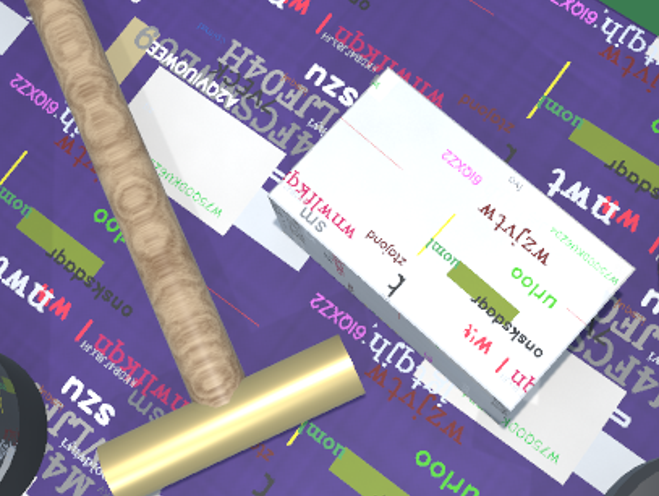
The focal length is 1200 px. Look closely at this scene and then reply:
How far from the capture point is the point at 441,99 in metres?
0.542

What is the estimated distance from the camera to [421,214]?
0.466 m

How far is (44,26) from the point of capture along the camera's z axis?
0.538 m

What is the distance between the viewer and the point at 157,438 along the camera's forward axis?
19.33 inches

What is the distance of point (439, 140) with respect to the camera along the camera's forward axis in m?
0.472

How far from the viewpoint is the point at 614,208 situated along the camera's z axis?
52.6cm

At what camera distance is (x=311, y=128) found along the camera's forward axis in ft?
1.782
